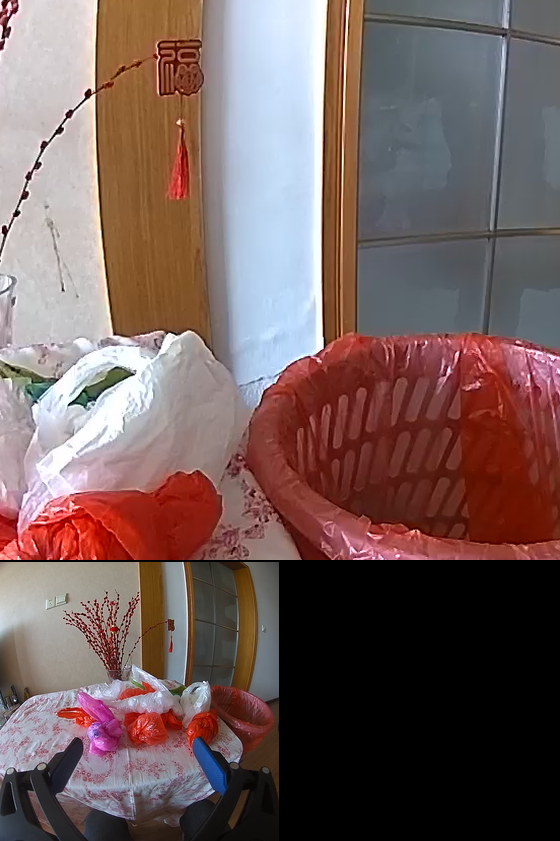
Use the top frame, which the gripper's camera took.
<question>Which is farther away in this picture, the point at (538, 372) or the point at (137, 28)?</question>
<answer>point at (137, 28)</answer>
<question>Next, the distance between the bin at (469, 499) and the point at (538, 372). Use inches.</question>
<answer>5.3</answer>
<question>Can you measure the point at (9, 237) to the point at (137, 28) in inches?</question>
<answer>13.8</answer>
